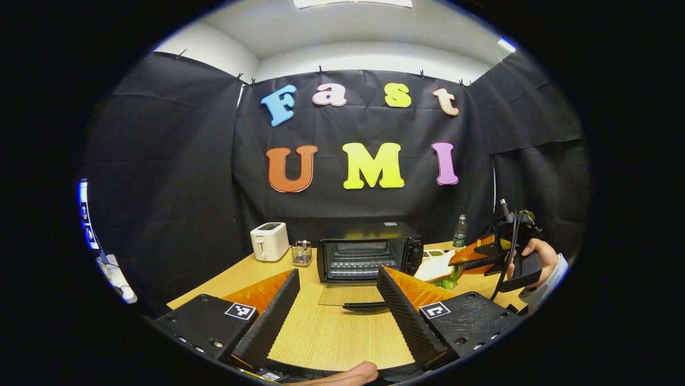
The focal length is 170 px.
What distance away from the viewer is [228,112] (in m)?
0.73

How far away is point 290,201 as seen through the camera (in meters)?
0.89

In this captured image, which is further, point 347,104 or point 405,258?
point 347,104

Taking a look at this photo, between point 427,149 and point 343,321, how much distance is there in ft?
3.23

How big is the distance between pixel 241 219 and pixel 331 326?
855mm

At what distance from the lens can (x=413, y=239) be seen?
44.5cm

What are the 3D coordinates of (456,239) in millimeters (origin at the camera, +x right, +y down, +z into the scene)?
(482, 202, 567)

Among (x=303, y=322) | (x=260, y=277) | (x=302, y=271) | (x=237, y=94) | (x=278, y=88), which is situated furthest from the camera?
(x=278, y=88)

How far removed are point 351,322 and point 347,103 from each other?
3.761ft

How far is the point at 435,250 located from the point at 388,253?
0.785ft

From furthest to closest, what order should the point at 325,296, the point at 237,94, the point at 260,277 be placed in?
the point at 237,94
the point at 260,277
the point at 325,296

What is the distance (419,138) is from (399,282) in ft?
3.24

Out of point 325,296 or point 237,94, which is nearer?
point 325,296

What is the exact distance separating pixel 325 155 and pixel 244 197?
54.9 centimetres

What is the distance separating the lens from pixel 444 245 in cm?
71.3

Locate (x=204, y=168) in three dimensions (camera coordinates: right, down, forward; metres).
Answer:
(-0.689, -0.162, 0.654)

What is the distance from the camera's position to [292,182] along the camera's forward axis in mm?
892

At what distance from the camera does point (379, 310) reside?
32.6cm

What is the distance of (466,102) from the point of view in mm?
754

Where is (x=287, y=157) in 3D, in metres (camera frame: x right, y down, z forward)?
(-0.292, -0.246, 0.900)

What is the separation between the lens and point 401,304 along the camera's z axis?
81 millimetres

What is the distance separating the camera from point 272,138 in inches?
35.45

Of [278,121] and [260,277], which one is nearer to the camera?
[260,277]
